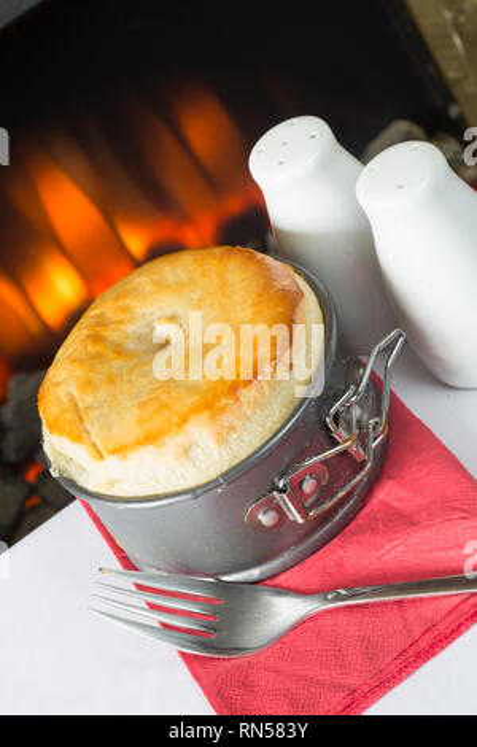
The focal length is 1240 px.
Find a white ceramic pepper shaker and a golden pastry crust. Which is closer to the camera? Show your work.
White ceramic pepper shaker: pixel (323, 221), depth ≈ 49.5 cm
Golden pastry crust: pixel (172, 409), depth ≈ 42.9 cm
Compare the depths: 42.9 < 49.5
Answer: golden pastry crust
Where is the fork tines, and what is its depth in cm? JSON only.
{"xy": [169, 607], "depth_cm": 45.4}
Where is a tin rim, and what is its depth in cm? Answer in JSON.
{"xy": [255, 453], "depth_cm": 42.7}
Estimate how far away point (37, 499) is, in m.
0.64
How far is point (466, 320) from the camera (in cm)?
47.0
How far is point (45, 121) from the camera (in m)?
0.56
